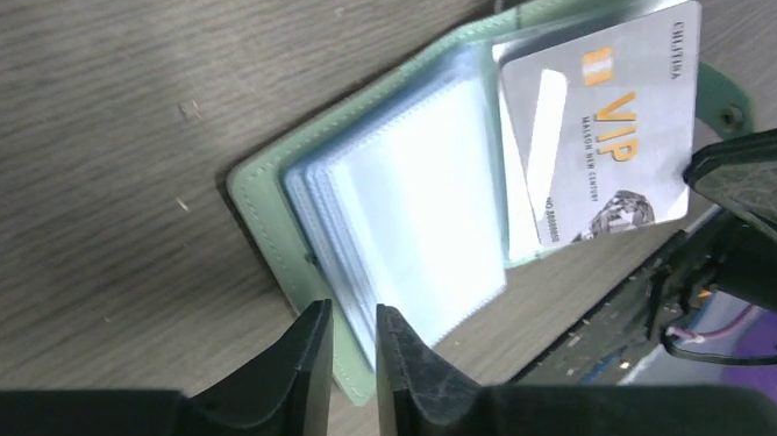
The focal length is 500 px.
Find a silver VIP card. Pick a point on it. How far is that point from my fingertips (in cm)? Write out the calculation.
Where the fingertips would meet: at (349, 311), depth: about 14.9 cm
Silver VIP card: at (598, 93), depth: about 15.7 cm
Forward = object depth - fingertip depth = 15.7 - 14.9 = 0.8 cm
Right of the fingertips: about 7.8 cm
Down from the fingertips: about -6.7 cm
Total distance = sqrt(forward^2 + right^2 + down^2) = sqrt(0.8^2 + 7.8^2 + (-6.7)^2) = 10.3 cm
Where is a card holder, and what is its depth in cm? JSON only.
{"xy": [256, 186], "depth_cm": 12.5}
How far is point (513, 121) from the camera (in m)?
0.158
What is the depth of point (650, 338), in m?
0.383
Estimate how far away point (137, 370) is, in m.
0.130
